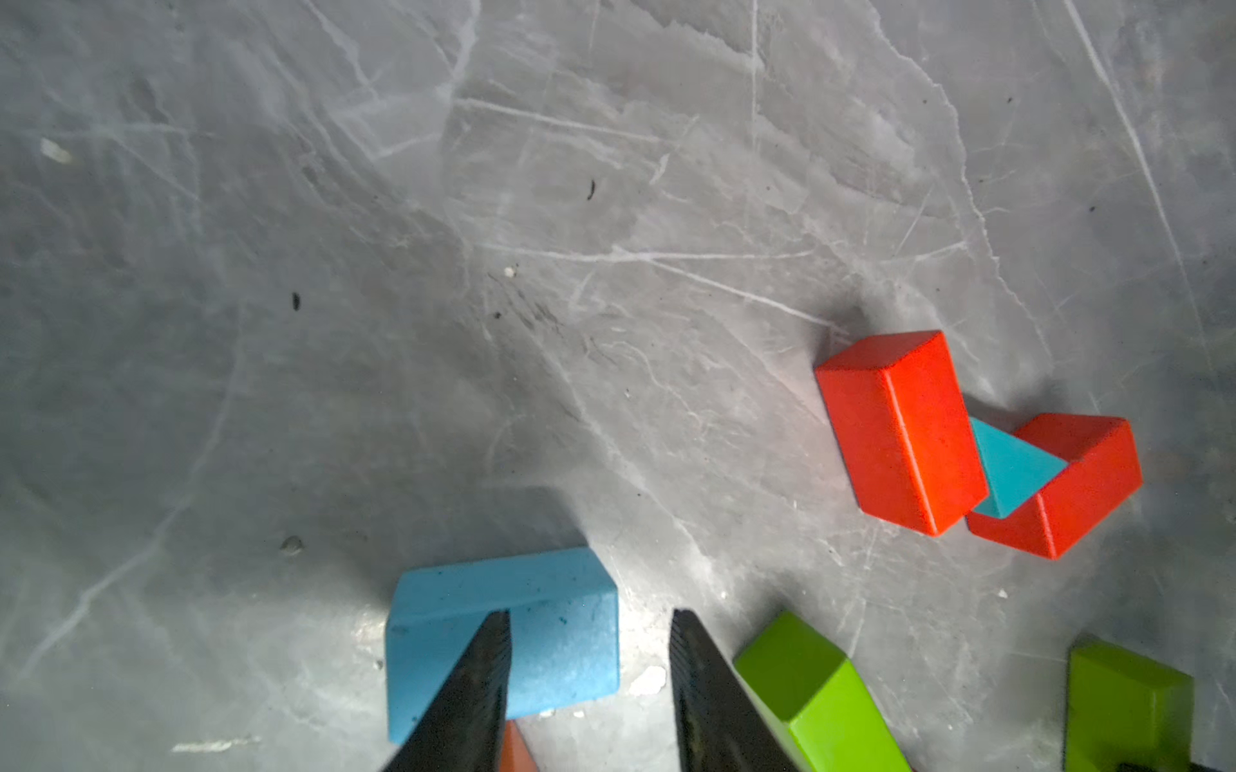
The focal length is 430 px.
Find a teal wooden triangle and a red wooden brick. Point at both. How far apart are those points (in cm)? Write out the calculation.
Teal wooden triangle: at (1019, 468), depth ≈ 15.6 cm
Red wooden brick: at (890, 390), depth ≈ 13.9 cm
Offset across the image ≈ 6.4 cm
Depth offset = 15.6 − 13.9 = 1.7 cm
Straight-line distance = √(offset across the image² + depth offset²) = √(6.4² + 1.7²) = 6.6 cm
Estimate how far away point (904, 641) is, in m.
0.182
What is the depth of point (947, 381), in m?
0.144
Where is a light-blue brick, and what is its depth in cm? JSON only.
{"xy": [555, 590], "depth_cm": 11.3}
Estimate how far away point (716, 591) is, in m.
0.156
